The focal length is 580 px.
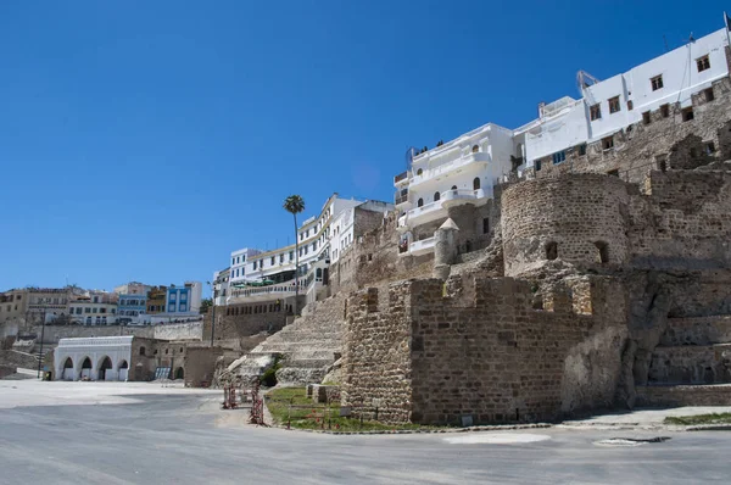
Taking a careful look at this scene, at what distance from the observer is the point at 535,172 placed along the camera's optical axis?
130 ft

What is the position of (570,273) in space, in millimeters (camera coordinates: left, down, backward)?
(-6906, 1045, -19547)

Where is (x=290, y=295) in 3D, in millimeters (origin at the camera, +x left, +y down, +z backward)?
(7862, 5561, -60969)

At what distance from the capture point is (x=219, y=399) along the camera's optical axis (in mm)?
24609

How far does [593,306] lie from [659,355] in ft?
11.2

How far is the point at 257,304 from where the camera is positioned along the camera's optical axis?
2420 inches

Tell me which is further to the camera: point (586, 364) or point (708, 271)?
point (708, 271)

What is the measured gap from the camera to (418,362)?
39.4ft

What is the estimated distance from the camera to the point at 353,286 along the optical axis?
50.2m

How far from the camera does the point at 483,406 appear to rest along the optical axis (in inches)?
472

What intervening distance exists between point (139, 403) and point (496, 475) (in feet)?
61.7

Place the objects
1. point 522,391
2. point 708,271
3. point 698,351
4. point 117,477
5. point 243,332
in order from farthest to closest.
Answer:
point 243,332 → point 708,271 → point 698,351 → point 522,391 → point 117,477

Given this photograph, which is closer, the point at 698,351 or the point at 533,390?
the point at 533,390

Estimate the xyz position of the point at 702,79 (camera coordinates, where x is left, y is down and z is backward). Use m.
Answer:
(-18.01, -8.69, -31.06)

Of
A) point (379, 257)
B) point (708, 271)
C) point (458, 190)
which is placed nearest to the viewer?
point (708, 271)

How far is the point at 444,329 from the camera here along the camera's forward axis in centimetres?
1220

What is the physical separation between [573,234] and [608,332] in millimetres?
6800

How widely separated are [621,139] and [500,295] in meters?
25.5

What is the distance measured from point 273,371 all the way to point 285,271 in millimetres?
47528

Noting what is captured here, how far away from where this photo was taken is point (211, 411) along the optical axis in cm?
1852

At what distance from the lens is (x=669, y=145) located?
31.0 meters

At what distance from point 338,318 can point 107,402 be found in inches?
752

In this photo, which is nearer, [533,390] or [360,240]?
[533,390]
